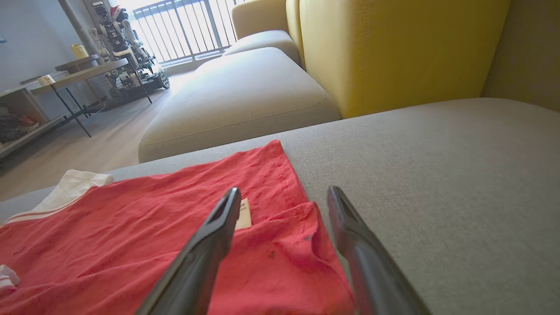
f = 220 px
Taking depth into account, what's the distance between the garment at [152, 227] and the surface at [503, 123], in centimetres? about 43.5 centimeters
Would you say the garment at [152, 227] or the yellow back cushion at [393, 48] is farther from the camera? the yellow back cushion
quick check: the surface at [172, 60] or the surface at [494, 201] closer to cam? the surface at [494, 201]
